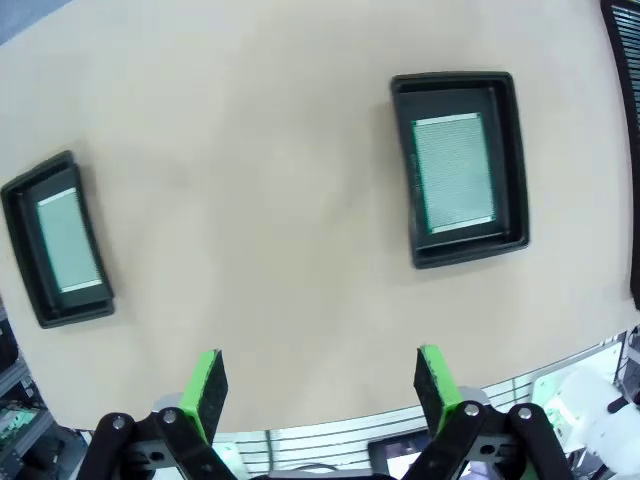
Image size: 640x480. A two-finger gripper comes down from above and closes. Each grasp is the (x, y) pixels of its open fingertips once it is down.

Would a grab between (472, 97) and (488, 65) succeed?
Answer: Yes

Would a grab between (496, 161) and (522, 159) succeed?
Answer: Yes

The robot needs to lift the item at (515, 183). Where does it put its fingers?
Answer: [[487, 155], [529, 156]]

